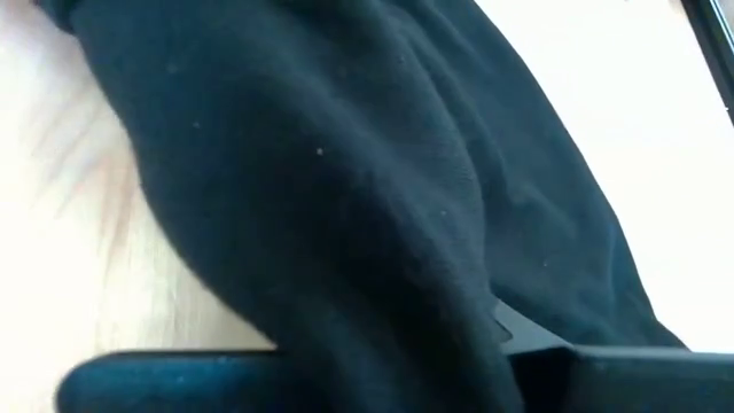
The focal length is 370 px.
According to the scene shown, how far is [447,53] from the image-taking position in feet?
0.603

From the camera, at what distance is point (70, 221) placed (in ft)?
0.363

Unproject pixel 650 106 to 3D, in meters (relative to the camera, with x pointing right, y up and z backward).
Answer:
(0.220, 0.079, -0.285)

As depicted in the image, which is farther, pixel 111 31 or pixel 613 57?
pixel 613 57

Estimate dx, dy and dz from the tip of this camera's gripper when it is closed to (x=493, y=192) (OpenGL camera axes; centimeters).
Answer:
(4.5, 2.6, -5.5)

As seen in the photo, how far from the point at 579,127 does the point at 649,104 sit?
102 mm

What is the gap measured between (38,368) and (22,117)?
2.94 inches

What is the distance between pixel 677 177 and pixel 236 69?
31.3cm

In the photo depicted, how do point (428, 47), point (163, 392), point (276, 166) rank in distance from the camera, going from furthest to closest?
point (428, 47) > point (276, 166) > point (163, 392)

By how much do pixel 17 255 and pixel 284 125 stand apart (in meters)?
0.084

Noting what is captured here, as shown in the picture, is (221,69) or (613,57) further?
(613,57)

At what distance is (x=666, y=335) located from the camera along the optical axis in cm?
20.9

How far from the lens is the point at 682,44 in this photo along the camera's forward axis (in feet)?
1.133

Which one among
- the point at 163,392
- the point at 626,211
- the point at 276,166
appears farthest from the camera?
the point at 626,211

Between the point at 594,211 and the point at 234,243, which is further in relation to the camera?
the point at 594,211

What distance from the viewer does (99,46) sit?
0.355 ft

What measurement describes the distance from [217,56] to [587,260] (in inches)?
7.30

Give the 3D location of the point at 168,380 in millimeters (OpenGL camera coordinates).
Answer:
(-19, -16, -35)

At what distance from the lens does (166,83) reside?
10.4 cm

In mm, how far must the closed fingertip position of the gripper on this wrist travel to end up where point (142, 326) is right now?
79

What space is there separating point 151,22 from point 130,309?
84mm

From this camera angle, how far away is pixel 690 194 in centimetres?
27.2

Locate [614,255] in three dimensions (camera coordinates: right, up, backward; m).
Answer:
(0.134, -0.026, -0.200)

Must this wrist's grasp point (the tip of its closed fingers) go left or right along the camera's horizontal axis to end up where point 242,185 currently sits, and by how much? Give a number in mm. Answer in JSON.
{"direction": "left", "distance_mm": 44}

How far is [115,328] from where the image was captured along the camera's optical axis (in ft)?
0.353

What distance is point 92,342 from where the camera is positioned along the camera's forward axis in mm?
105

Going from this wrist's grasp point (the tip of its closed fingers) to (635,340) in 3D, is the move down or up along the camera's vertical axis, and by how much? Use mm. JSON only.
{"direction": "down", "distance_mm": 51}
